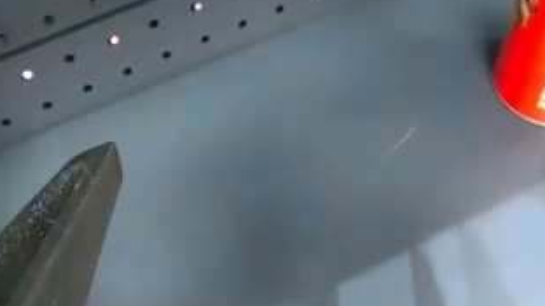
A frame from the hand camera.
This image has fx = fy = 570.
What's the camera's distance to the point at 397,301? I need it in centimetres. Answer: 25.4 cm
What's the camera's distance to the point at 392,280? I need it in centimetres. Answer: 26.0 cm
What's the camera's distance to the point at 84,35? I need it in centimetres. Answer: 31.2 cm
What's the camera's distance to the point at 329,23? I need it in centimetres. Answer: 36.9 cm
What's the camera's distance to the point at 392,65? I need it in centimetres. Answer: 34.2 cm
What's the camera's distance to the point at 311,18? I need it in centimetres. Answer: 37.1 cm
